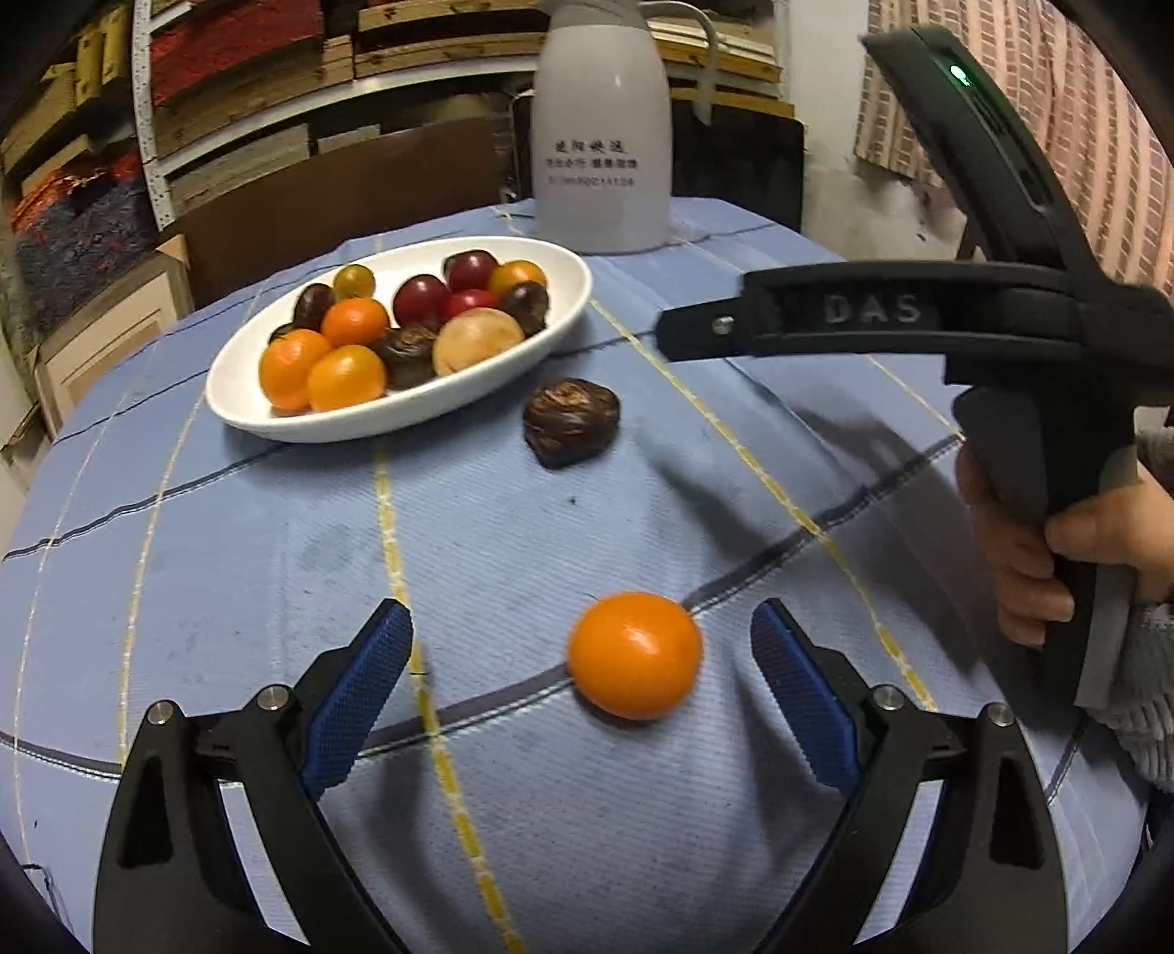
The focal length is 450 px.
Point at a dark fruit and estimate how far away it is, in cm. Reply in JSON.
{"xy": [571, 431], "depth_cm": 18.2}
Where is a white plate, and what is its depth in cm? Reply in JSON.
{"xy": [243, 401], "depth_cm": 21.4}
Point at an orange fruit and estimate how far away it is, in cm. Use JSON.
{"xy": [635, 676], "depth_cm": 10.5}
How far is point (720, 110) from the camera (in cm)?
95.2
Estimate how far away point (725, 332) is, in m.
0.12
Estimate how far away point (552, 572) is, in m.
0.16
